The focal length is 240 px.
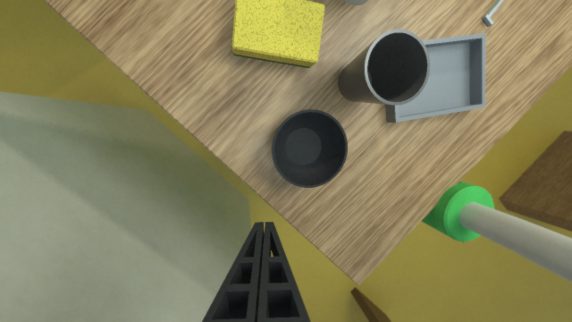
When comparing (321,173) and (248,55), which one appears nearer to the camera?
(248,55)

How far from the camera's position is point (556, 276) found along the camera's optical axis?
181.0 cm

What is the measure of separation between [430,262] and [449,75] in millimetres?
1625

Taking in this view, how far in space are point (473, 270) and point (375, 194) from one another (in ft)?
6.137

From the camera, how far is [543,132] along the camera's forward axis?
157.4cm

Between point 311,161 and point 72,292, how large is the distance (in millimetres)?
316

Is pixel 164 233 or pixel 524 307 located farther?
pixel 524 307

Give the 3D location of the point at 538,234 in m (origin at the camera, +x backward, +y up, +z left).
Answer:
(-0.270, -0.083, -0.283)

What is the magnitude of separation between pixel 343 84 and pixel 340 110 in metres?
0.039

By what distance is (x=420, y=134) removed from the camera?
1.158 feet

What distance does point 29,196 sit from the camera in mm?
322

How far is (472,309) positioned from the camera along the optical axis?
1.708 meters

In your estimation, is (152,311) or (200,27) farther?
(152,311)

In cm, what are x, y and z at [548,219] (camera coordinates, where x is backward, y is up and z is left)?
(-136.8, -33.2, -148.8)

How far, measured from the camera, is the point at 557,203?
1.335 m

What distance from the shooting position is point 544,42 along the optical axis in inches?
14.41

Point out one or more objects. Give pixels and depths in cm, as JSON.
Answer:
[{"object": "cup", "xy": [387, 70], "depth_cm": 29.1}, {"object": "bowl", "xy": [309, 148], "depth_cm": 32.2}, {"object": "hex key", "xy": [487, 16], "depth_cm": 33.5}, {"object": "tray", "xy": [448, 80], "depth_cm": 34.4}, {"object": "sponge", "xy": [278, 30], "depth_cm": 26.5}]

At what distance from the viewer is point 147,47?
0.273 meters
